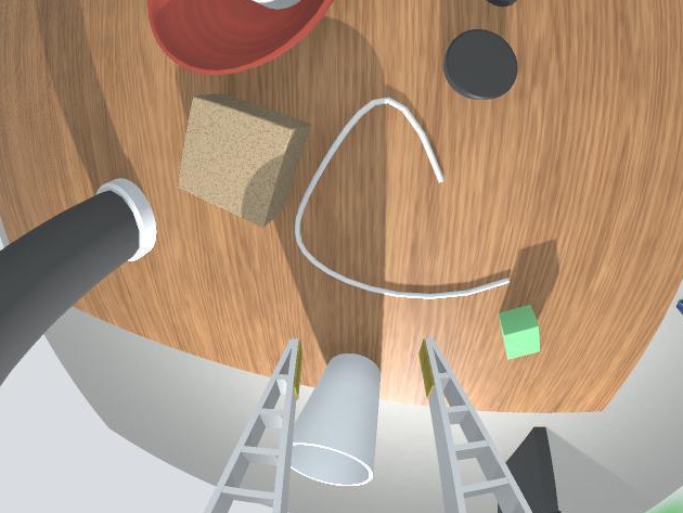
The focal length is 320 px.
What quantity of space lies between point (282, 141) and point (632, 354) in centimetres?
38.1

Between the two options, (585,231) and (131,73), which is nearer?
(585,231)

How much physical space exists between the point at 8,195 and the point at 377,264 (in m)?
0.708

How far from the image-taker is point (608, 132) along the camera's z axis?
15.4 cm

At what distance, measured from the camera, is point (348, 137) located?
20.7 centimetres

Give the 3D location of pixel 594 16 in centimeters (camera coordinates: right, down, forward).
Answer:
(16.8, -15.9, 11.9)

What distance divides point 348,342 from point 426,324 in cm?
7.6

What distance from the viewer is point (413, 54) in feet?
0.558

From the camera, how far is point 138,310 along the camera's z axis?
0.368 metres

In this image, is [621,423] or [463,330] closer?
[463,330]

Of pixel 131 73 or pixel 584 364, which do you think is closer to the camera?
pixel 131 73

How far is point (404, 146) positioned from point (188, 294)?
268mm

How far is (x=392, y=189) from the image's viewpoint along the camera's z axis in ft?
0.710

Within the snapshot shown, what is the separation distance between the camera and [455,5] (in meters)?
0.147

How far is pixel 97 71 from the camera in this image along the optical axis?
21.9 centimetres

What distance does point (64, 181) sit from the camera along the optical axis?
0.987ft

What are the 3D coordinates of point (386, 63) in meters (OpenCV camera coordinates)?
(0.029, -0.124, 0.177)
